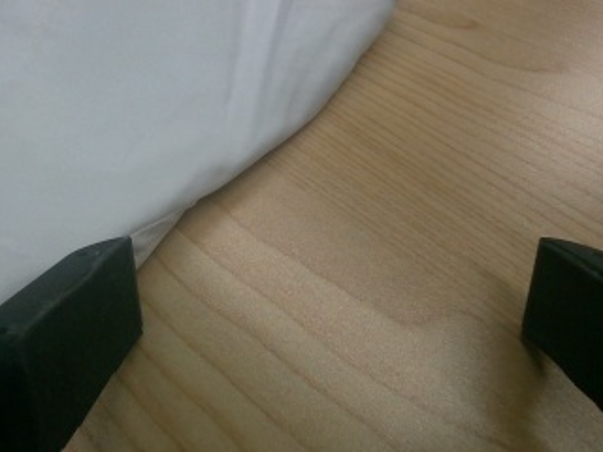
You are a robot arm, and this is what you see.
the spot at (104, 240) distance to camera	8 centimetres
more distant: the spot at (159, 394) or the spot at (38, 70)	The spot at (38, 70)
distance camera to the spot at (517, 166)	12 centimetres
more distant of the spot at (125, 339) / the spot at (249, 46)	The spot at (249, 46)
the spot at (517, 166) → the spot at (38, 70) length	15 centimetres
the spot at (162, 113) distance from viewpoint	11 centimetres
